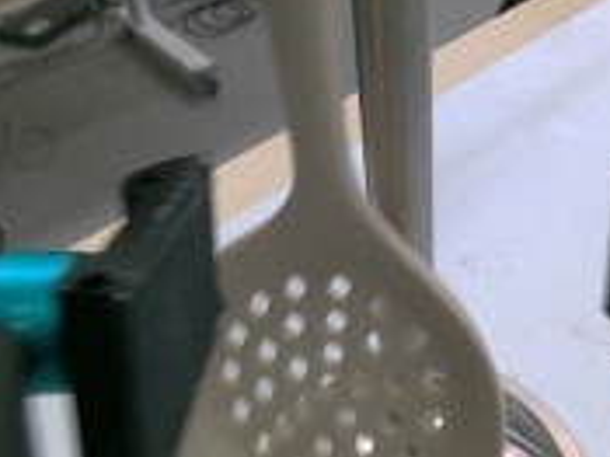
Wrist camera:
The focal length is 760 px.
Measure how far the surface at (196, 134) and the surface at (305, 402) are from each other. [meters]
Answer:
1.55
How far away does the surface at (228, 15) sit from the point where this was shot? [meters]
Answer:
2.19
Which is closer to the camera if you compare the surface at (54, 85) and the surface at (562, 420)?
Answer:
surface at (562, 420)
Could you estimate how far the surface at (109, 165) is from the camera? [meters]
Answer:
1.66
How much is the distance from the surface at (109, 165) to the surface at (54, 85)? [meters]
Answer:
0.45
